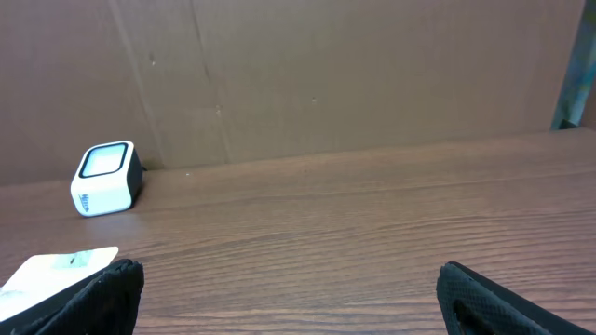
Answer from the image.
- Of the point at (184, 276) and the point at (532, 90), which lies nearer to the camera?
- The point at (184, 276)
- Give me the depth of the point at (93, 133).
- 0.636 m
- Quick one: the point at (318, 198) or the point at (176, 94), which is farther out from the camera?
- The point at (176, 94)
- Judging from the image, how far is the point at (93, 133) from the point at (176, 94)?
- 0.209 m
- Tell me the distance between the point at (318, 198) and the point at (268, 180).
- 0.116 m
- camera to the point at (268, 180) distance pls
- 0.560 m
